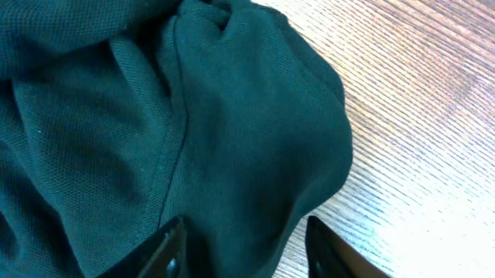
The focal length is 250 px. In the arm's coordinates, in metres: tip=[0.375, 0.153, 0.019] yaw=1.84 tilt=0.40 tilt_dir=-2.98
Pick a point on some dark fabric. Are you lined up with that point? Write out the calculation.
Dark fabric: at (172, 113)
Where the gripper would land: (244, 216)
Offset right in the picture ≈ -0.031 m
Offset up in the picture ≈ 0.044 m
Picture right, in the arm's axes = (cos(yaw), sin(yaw)) = (cos(1.84), sin(1.84)) = (-0.266, 0.964)
Picture up, in the arm's axes = (-sin(yaw), cos(yaw)) = (-0.964, -0.266)
Move = offset right * picture right + offset up * picture up = -0.031 * (-0.266, 0.964) + 0.044 * (-0.964, -0.266) = (-0.034, -0.042) m
Goal = tip + move = (0.375, 0.153) + (-0.034, -0.042) = (0.341, 0.111) m
Distance to move = sqrt((-0.034)^2 + (-0.042)^2) = 0.054 m
Lined up (within 0.02 m)? 0.054 >= 0.02, so no
